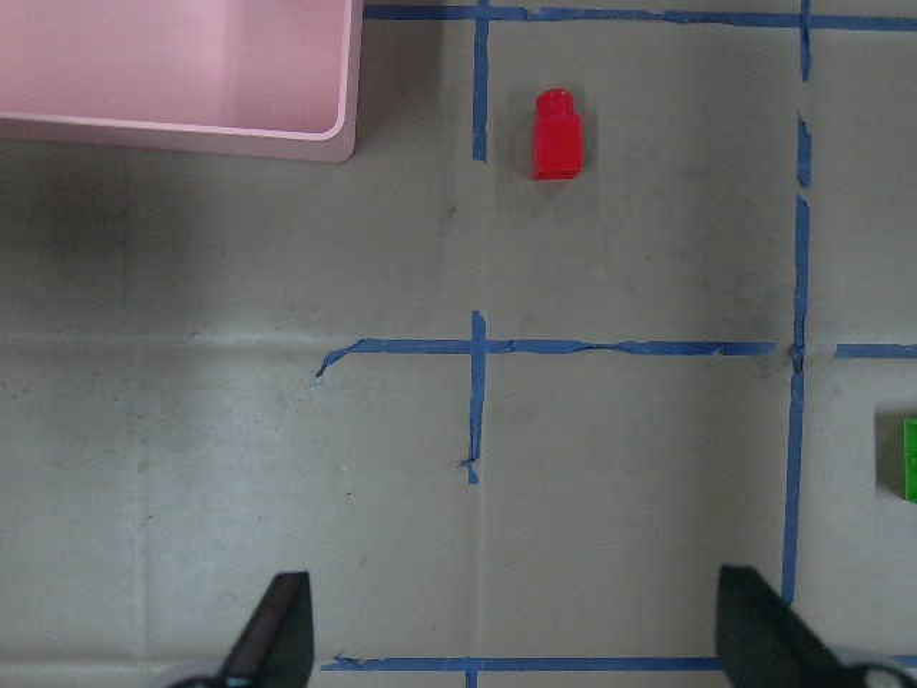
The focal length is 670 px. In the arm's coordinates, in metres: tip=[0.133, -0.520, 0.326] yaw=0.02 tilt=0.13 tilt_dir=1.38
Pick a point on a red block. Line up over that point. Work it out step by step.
Red block: pixel (559, 125)
Spot straight below the gripper: (468, 428)
Gap right in the picture ≈ 0.064 m
Gap up in the picture ≈ 0.210 m
Picture right, in the arm's axes = (cos(yaw), sin(yaw)) = (cos(0.02), sin(0.02)) = (1.000, 0.020)
Picture up, in the arm's axes = (-sin(yaw), cos(yaw)) = (-0.020, 1.000)
Move = gap right × picture right + gap up × picture up = 0.064 × (1.000, 0.020) + 0.210 × (-0.020, 1.000) = (0.060, 0.211) m
New position = tip + move = (0.133, -0.520) + (0.060, 0.211) = (0.193, -0.309) m
Length of the move = √(0.060² + 0.211²) = 0.219 m
Lined up already (within 0.02 m)? 0.219 ≥ 0.02, so no
